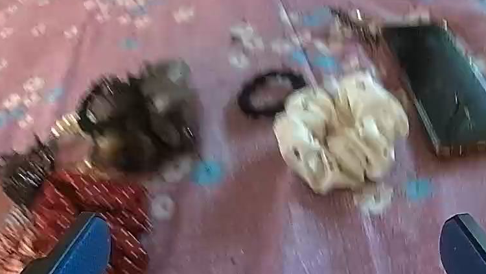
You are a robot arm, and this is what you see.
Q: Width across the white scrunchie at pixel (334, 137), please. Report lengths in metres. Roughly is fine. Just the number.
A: 0.09
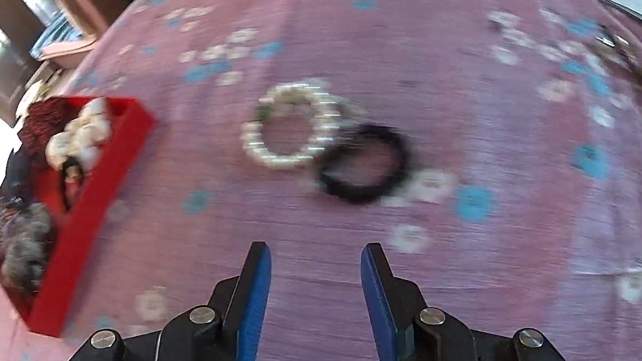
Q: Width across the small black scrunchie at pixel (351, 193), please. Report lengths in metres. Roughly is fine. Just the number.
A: 0.06
